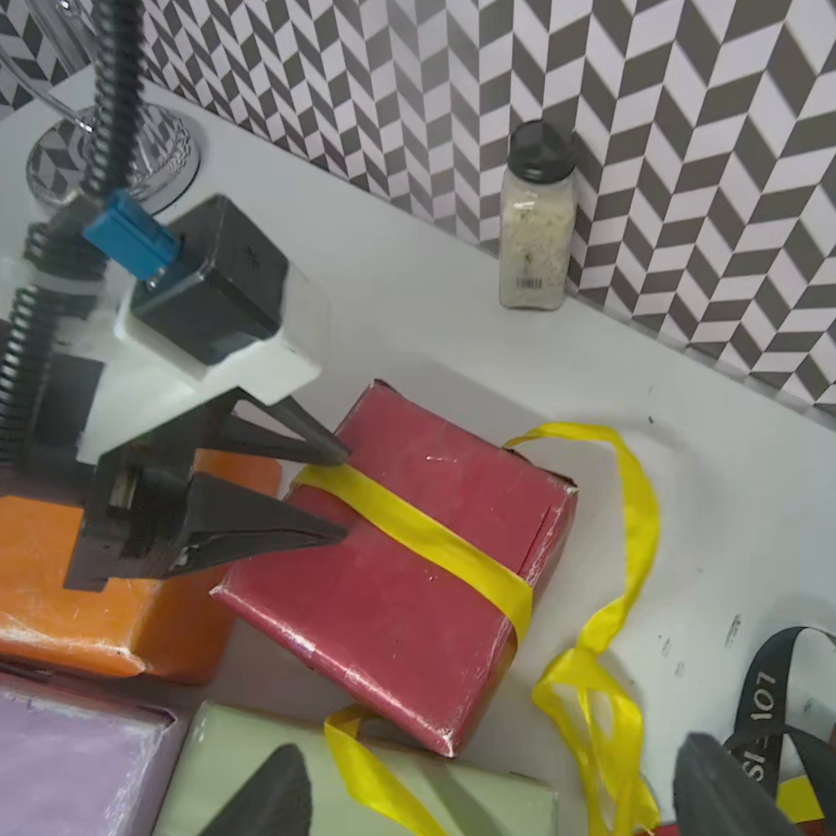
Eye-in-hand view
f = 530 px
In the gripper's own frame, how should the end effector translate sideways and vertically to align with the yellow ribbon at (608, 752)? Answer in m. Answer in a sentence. The gripper should go 0.089 meters to the right and 0.181 meters down.
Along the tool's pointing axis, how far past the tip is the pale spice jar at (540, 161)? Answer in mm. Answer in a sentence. The forward offset of the pale spice jar at (540, 161) from the gripper's fingertips along the gripper's pointing direction is 335 millimeters.
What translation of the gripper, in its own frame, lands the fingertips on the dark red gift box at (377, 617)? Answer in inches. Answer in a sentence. Shift 1.3 inches to the left, 3.6 inches down and 5.3 inches forward.
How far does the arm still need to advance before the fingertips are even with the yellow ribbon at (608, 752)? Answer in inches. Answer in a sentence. Along where the gripper points, the separation between its tips and the yellow ribbon at (608, 752) is 5.3 inches.
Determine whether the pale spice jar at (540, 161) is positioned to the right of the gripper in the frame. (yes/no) Yes.
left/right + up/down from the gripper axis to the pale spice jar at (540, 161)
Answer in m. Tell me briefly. You'd move 0.061 meters to the right and 0.095 meters up.
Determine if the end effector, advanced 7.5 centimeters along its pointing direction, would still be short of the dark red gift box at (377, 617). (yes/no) Yes.
